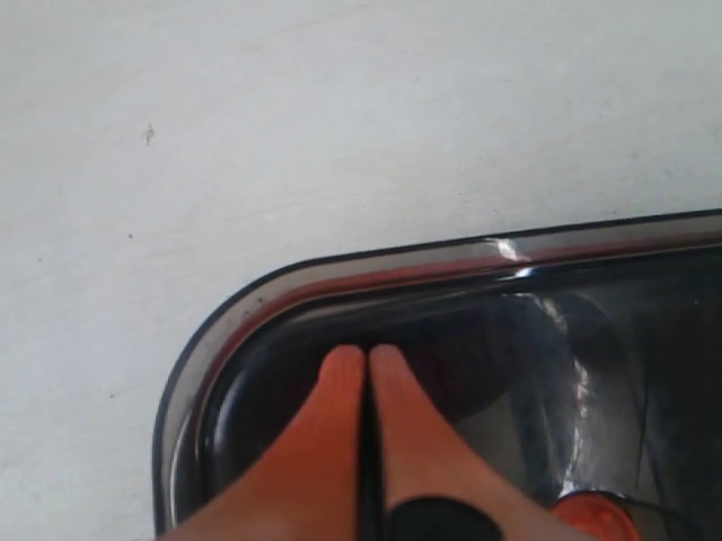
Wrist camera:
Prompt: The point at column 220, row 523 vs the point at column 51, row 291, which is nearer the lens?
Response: point at column 220, row 523

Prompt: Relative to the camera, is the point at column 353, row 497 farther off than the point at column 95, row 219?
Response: No.

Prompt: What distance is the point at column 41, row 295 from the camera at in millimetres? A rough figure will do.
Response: 172

